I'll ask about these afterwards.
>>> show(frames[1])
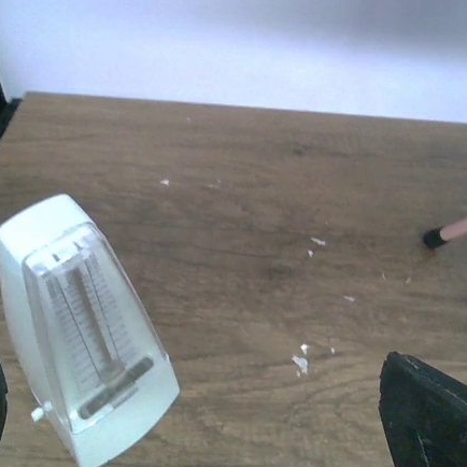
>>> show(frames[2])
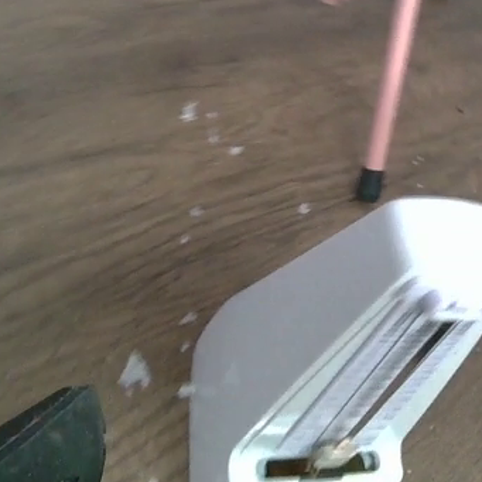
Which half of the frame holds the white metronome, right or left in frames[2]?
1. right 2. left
1
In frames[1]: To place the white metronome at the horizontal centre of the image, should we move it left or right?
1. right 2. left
1
